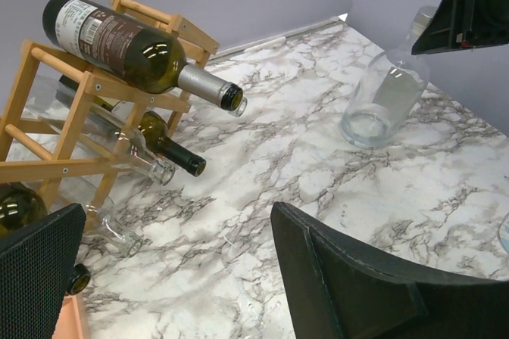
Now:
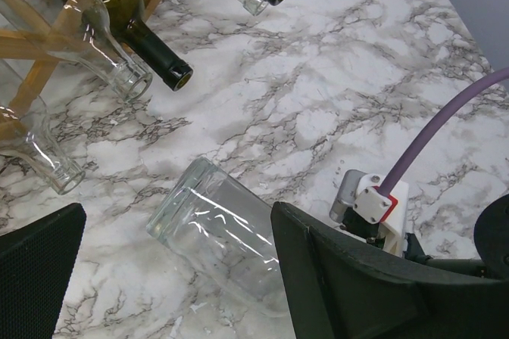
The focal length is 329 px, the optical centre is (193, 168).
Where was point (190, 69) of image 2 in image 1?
[203, 160]
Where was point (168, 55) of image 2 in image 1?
[187, 154]
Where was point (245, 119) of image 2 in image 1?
[256, 188]
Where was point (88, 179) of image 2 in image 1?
[146, 251]
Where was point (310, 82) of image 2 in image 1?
[303, 151]
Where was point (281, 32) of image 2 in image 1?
[273, 122]
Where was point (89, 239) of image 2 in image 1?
[152, 295]
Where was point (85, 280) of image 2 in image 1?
[152, 327]
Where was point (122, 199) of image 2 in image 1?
[172, 262]
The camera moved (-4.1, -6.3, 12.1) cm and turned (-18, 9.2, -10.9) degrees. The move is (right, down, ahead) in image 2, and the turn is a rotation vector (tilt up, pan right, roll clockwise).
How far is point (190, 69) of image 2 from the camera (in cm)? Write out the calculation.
In image 1: (203, 160)
Lens distortion: small
Corrected for the turn = (203, 160) rotated by (18, -9.2, 10.9) degrees = (161, 49)
Parallax in x = 161 − 190 = -29 px
Pixels from centre = 161 − 193 = -32 px
Depth = (focal length × move right − pixels from centre × move ahead) ÷ parallax = (329 × (-4.1) − (-32) × 12.1) ÷ (-29) = (-1348.9 − (-387.2)) ÷ (-29) = -961.7 ÷ (-29) = 33.2 cm
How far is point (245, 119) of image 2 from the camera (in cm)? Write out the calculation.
In image 1: (256, 188)
Lens distortion: small
Corrected for the turn = (256, 188) rotated by (18, -9.2, 10.9) degrees = (208, 91)
Parallax in x = 208 − 245 = -37 px
Pixels from centre = 208 − 193 = 15 px
Depth = (focal length × move right − pixels from centre × move ahead) ÷ parallax = (329 × (-4.1) − 15 × 12.1) ÷ (-37) = (-1348.9 − 181.5) ÷ (-37) = -1530.4 ÷ (-37) = 41.4 cm
